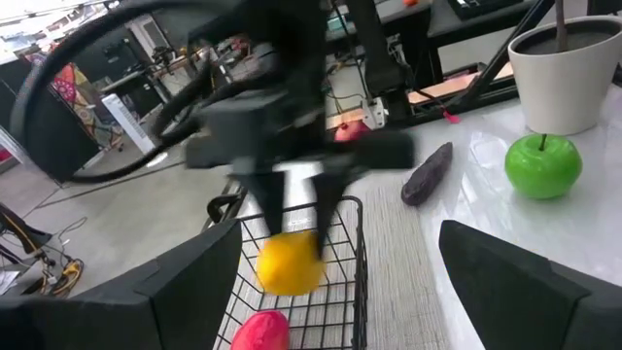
Compared with panning right, does panning the camera left carry less or more chance of the dark eggplant blocking the middle of the view?
less

If the dark eggplant were pushed toward the left edge of the photo, would it get horizontally farther from the fruit located at <542, 157>?
yes

